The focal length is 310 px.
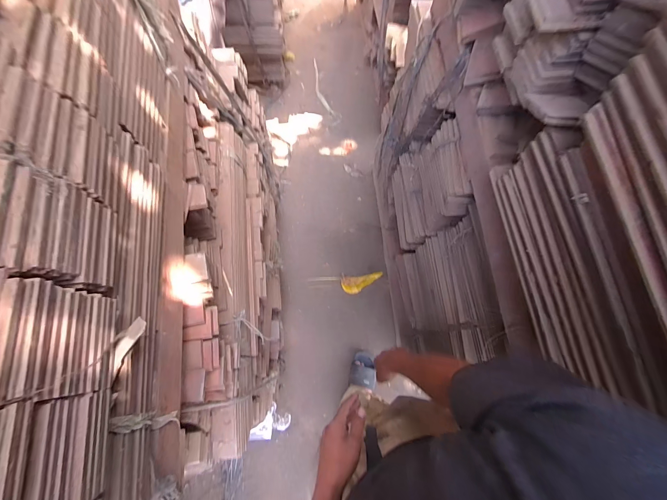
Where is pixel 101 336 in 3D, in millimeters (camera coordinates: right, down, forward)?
(-237, 89, 314)

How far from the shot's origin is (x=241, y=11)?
1.386 metres

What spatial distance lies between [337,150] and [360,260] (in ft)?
2.098

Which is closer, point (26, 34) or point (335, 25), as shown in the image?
point (26, 34)

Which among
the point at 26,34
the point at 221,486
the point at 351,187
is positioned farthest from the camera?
the point at 351,187

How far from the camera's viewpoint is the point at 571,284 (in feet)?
1.262

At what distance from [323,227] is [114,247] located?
1229 millimetres

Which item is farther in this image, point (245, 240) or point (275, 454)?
point (275, 454)

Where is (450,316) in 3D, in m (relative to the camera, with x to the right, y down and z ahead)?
(0.326, 0.186, 0.857)

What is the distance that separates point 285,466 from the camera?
1259 mm

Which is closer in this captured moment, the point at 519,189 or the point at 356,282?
the point at 519,189

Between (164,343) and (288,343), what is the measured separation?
974mm

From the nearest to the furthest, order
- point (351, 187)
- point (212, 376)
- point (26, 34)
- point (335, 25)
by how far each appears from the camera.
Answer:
1. point (26, 34)
2. point (212, 376)
3. point (351, 187)
4. point (335, 25)

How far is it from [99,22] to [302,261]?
3.873 feet

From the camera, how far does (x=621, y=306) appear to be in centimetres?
30.3

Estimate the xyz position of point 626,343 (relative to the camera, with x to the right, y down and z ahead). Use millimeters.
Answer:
(288, 92, 302)

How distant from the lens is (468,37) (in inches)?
26.22

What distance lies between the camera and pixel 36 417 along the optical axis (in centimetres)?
24.7

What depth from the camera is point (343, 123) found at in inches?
69.74

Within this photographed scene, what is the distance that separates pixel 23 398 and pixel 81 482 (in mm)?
99

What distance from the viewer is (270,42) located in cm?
153.4

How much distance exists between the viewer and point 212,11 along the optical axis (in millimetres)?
1054

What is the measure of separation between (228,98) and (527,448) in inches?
38.67
